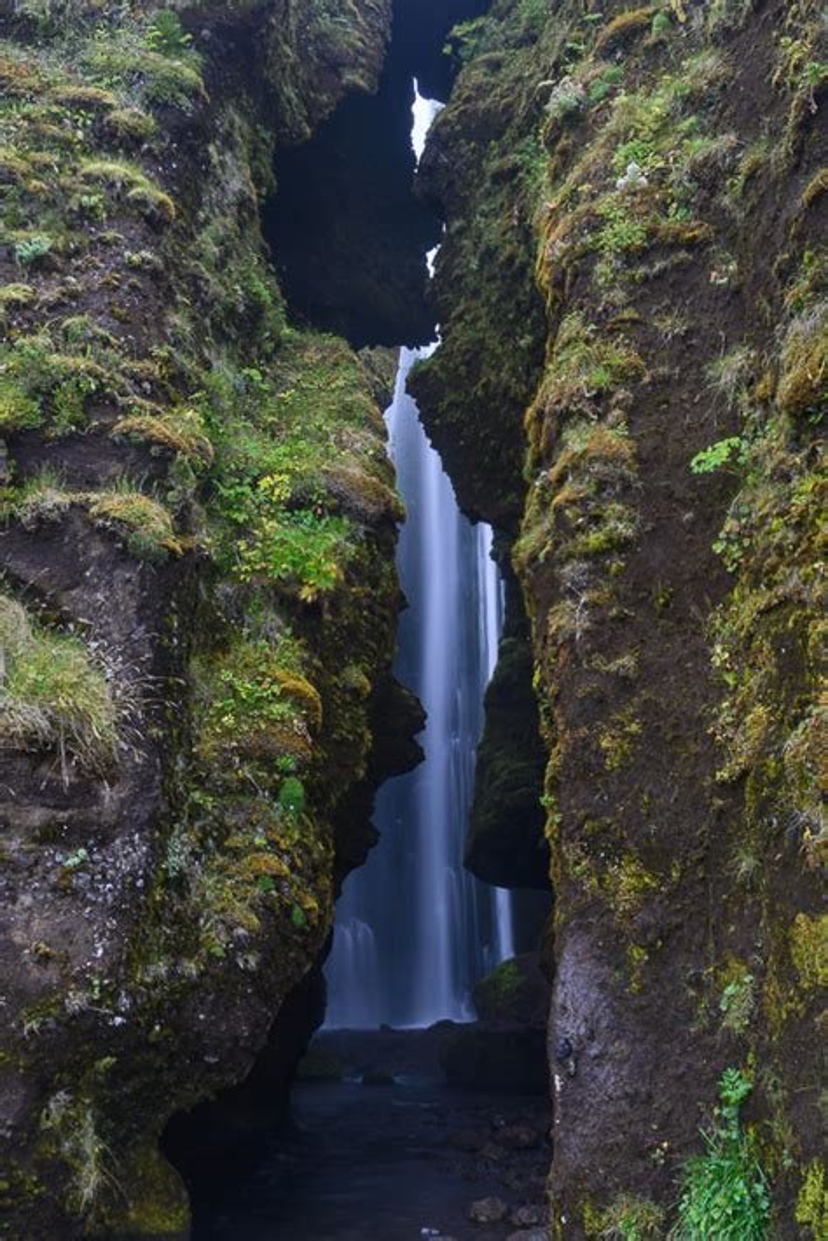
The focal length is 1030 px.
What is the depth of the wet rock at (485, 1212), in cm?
995.3
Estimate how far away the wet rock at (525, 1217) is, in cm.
975.0
